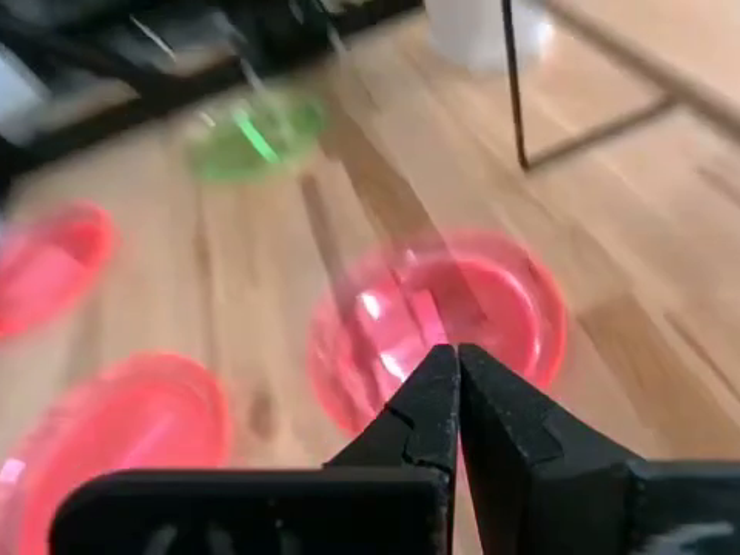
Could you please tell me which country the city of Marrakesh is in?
Marrakesh is in Morocco.
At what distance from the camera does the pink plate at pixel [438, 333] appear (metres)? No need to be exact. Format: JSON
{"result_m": 0.31}
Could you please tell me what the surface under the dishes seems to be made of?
It seems to be made of wood or a wood-look material.
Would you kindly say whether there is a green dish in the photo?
Yes, there is a green dish towards the top left of the photo.
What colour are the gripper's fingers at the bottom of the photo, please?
They are black.
